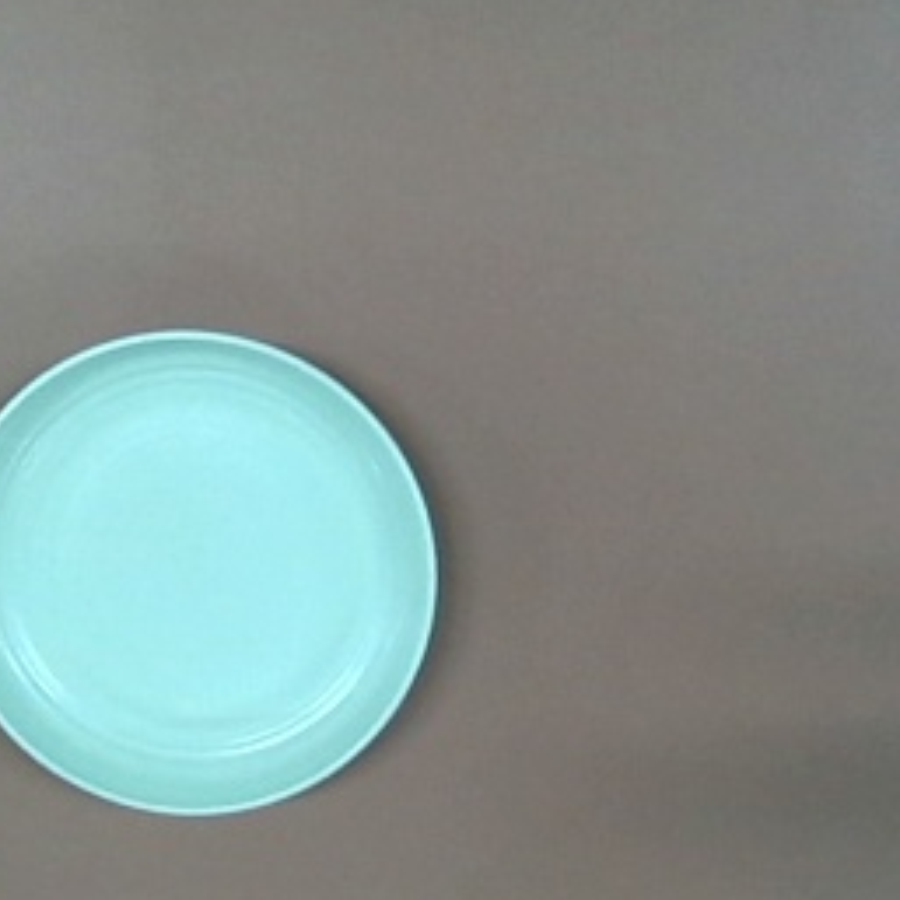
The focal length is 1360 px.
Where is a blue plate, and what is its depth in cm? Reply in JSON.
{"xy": [190, 544], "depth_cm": 56.4}
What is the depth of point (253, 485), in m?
0.558
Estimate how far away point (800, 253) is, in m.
0.542
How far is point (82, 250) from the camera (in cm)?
55.0
